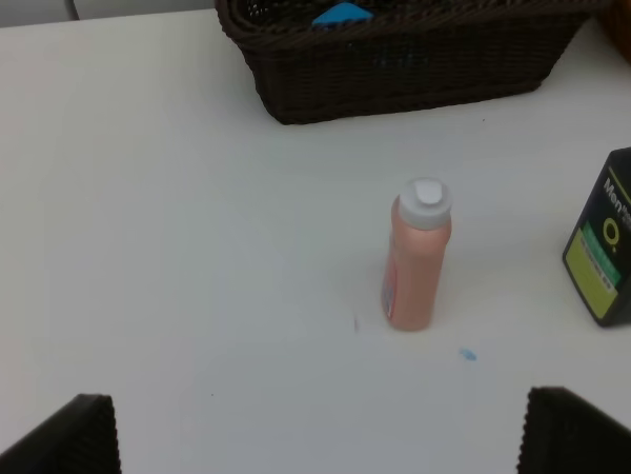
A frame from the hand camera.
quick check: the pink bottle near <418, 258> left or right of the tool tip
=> right
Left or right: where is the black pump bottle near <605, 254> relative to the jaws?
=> right
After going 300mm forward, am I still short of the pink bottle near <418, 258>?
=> no
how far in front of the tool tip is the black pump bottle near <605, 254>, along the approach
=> 25.5cm
